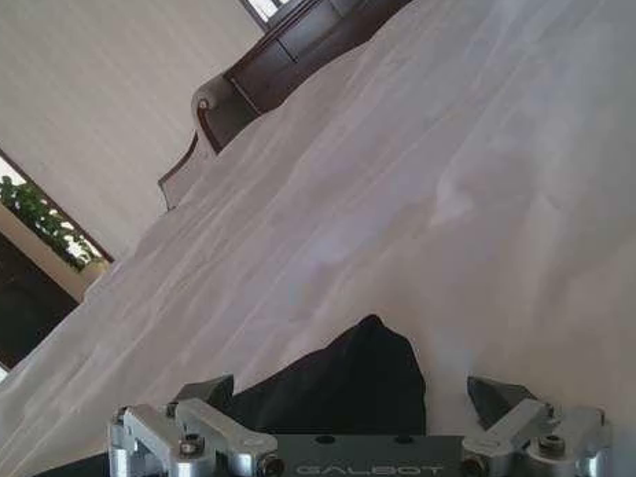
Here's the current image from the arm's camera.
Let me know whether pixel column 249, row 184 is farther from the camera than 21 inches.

Yes.

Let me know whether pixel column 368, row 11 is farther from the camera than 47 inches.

Yes.

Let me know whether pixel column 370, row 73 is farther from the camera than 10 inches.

Yes.

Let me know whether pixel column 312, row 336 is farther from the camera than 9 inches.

Yes.

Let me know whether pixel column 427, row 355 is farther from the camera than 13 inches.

No.

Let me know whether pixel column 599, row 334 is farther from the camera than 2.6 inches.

Yes.

